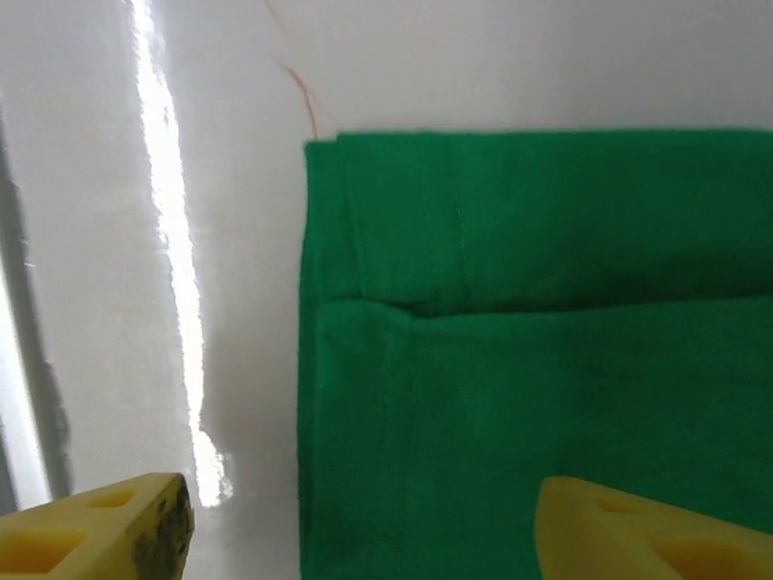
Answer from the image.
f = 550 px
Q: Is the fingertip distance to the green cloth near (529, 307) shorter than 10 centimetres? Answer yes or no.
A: yes
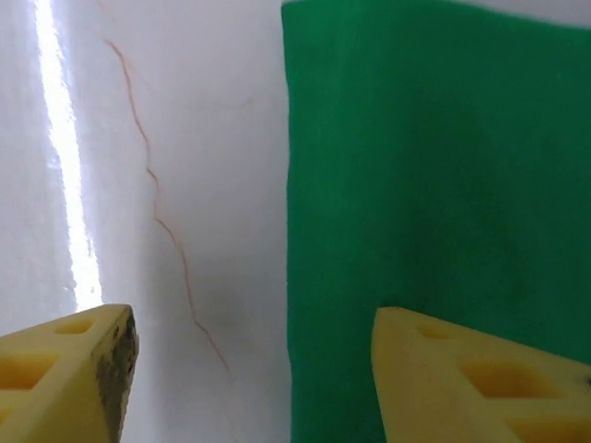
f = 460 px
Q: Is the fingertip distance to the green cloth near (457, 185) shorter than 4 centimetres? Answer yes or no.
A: no
